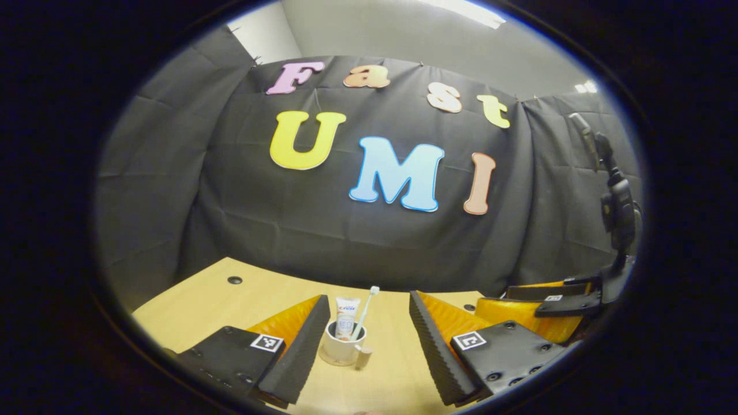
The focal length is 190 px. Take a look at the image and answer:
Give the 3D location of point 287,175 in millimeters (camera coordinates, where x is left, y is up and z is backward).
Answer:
(395, 199, -818)

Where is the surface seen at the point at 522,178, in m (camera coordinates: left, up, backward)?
(-0.954, 0.232, -0.842)

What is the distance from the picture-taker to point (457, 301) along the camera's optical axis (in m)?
0.695

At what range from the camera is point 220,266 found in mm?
570

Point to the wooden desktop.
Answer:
[191,310]

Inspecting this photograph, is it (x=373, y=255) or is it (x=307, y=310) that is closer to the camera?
(x=307, y=310)

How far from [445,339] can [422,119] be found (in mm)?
1034

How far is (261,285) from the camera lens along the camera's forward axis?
0.562m

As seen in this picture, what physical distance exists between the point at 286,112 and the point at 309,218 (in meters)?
0.684

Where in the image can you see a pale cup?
(339, 348)

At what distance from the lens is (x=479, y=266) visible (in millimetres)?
860

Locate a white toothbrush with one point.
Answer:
(363,315)

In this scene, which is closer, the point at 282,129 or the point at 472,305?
the point at 472,305

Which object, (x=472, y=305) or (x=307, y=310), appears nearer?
(x=307, y=310)

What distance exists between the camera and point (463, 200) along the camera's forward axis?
0.850 meters

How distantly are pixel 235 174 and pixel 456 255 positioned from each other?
126.3cm

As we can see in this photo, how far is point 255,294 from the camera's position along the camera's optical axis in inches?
19.46

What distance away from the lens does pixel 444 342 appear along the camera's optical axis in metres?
0.067

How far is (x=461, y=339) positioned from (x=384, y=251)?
800mm

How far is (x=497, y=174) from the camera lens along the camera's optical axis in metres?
0.846
